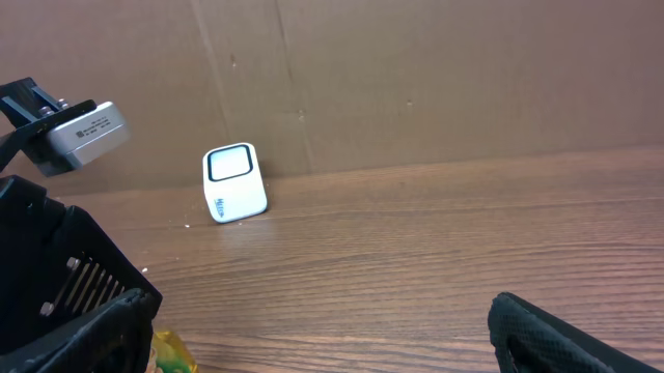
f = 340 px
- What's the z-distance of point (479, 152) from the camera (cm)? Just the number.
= 59.6
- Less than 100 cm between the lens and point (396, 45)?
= Yes.
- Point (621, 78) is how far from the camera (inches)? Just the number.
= 20.0
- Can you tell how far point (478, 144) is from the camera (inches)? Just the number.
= 23.2
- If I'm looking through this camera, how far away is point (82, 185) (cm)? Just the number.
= 78.1
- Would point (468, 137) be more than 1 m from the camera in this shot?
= No.
